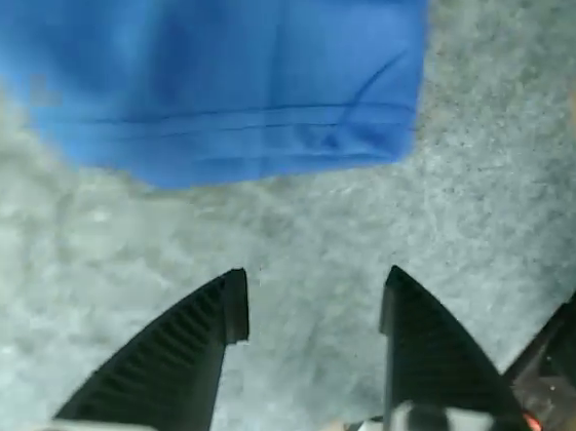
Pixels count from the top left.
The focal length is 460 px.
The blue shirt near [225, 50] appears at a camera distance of 17 cm.
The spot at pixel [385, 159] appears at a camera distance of 18 cm.
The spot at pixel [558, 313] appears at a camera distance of 20 cm.
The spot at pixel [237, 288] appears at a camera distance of 12 cm.
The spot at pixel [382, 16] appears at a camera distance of 16 cm.
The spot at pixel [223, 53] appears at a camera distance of 17 cm.
